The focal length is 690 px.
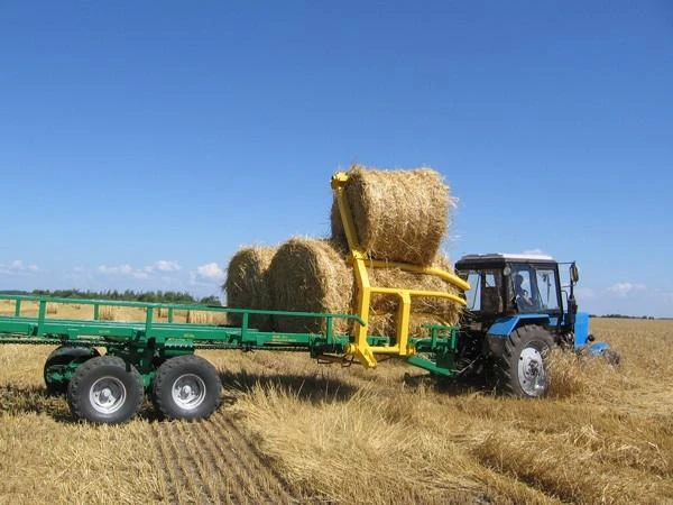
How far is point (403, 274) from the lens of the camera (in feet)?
29.8

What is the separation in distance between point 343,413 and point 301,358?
7.37 meters

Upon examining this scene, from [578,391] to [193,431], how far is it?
221 inches

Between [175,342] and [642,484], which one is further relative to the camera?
[175,342]

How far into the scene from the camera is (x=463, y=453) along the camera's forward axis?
600 centimetres

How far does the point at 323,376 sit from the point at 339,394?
5.70 ft

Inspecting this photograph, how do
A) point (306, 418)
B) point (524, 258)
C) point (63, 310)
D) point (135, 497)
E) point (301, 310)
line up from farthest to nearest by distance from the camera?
1. point (63, 310)
2. point (524, 258)
3. point (301, 310)
4. point (306, 418)
5. point (135, 497)

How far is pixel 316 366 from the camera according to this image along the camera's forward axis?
497 inches

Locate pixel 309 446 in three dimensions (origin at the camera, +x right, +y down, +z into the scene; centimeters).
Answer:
(-24, 166, 593)

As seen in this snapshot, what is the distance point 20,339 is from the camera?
7852 millimetres

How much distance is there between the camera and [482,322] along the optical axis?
10438 millimetres

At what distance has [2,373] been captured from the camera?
10.2 m

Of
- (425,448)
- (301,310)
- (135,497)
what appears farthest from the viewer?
(301,310)

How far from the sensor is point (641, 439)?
668 cm

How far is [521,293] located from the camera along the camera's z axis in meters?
10.5

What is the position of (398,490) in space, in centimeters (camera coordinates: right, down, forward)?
(44, 169, 491)

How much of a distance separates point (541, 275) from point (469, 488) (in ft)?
19.9

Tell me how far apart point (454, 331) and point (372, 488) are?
4774 millimetres

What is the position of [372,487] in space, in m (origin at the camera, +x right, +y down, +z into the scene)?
(0.26, 1.67, 4.90)

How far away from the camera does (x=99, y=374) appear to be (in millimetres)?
7207

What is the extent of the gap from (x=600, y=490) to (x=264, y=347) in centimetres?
448

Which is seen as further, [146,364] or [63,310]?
[63,310]

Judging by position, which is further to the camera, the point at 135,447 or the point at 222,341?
the point at 222,341
